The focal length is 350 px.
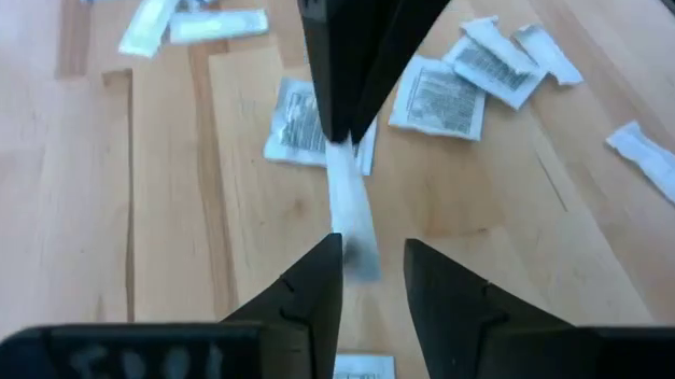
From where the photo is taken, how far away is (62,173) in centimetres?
17.4

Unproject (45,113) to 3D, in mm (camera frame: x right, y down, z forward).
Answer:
(-158, -41, 189)

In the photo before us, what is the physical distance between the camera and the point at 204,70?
20.5cm

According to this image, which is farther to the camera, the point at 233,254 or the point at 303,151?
the point at 303,151

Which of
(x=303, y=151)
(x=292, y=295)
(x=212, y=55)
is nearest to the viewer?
(x=292, y=295)

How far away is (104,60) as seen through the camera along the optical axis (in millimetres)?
206

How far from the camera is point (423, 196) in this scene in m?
0.174

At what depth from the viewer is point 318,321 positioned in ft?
0.231

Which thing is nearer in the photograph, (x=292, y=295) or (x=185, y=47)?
(x=292, y=295)

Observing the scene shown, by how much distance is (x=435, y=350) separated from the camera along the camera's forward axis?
3.16 inches

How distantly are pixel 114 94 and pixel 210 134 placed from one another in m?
0.063

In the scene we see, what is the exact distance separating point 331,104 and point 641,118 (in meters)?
0.205

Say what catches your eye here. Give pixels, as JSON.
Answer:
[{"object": "small pale narrow strip", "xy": [349, 214]}]

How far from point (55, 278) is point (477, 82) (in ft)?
0.765

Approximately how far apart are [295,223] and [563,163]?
0.146 meters

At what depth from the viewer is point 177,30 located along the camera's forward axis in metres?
0.217

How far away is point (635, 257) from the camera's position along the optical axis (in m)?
0.163

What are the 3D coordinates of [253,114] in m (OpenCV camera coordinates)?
(-0.046, -0.041, 0.192)
